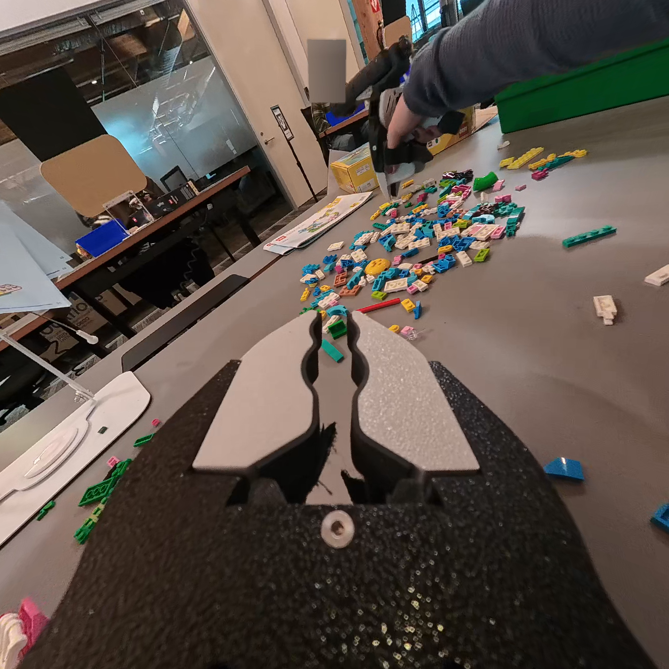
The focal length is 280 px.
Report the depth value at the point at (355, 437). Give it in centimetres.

The range from the camera to the point at (355, 437) is 7.3 centimetres.

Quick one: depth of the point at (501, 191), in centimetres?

The point at (501, 191) lies at roughly 34.5 centimetres from the camera.

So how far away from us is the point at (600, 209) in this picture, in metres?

The camera is separated from the point at (600, 209) by 0.243 metres.

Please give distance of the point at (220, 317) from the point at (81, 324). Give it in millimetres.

The point at (81, 324) lies at a distance from the point at (220, 317) of about 3883 millimetres.

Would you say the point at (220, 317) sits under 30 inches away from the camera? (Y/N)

Y

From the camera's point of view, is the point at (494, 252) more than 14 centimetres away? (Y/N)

Y

